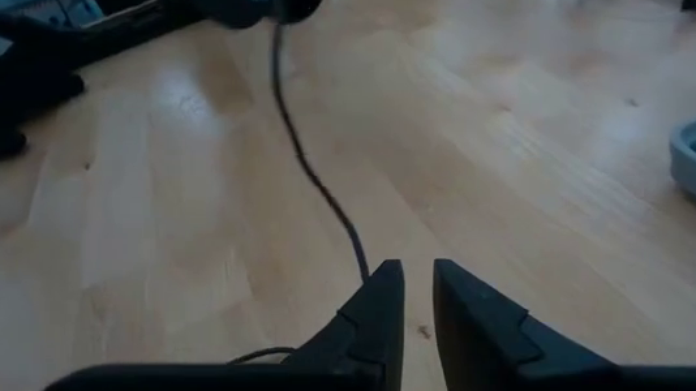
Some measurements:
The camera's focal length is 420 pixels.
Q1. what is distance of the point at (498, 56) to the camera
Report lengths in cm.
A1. 29.3 centimetres

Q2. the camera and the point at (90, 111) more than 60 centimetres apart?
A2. Nope

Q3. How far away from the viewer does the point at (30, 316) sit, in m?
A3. 0.230 metres

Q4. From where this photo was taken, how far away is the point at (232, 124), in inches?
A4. 12.6 inches

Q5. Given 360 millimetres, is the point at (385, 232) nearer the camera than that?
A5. Yep

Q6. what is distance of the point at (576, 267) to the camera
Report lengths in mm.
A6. 164 millimetres

